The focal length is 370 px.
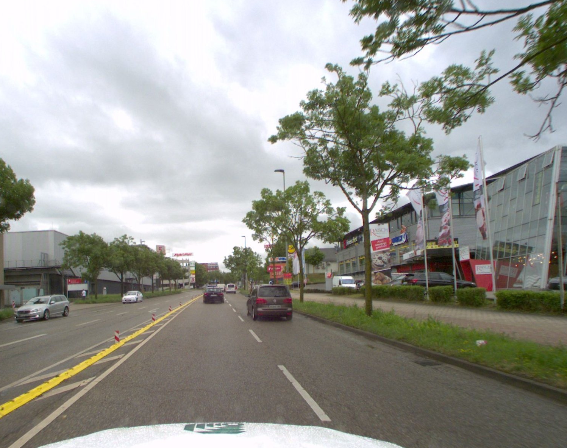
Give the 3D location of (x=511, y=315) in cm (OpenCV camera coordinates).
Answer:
(748, 318, 1394)

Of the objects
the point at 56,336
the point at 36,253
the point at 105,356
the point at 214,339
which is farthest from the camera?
the point at 36,253

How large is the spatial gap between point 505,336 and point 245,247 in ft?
177

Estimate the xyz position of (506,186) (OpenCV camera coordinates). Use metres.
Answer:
(19.32, -2.93, 38.81)

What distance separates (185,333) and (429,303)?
1394cm

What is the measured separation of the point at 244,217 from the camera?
24431 mm

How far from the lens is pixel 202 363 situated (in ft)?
22.8

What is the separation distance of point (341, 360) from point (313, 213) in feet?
51.1

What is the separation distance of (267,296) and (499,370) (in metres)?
9.77

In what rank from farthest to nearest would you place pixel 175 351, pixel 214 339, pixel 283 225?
pixel 283 225, pixel 214 339, pixel 175 351

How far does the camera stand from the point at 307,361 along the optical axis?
7.32 meters

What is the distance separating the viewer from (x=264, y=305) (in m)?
15.2

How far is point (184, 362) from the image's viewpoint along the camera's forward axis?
22.9 feet

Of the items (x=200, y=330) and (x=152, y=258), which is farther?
(x=152, y=258)

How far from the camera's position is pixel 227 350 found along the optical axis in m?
8.45

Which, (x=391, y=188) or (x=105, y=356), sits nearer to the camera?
(x=105, y=356)

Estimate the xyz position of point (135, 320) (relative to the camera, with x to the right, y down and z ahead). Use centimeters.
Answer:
(-731, 460, 1664)

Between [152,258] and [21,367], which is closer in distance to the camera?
[21,367]

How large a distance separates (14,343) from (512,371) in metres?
12.6

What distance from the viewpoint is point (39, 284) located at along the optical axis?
48.9m

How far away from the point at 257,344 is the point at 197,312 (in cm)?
1264

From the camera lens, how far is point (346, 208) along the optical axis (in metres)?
25.4

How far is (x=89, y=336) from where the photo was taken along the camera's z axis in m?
10.9
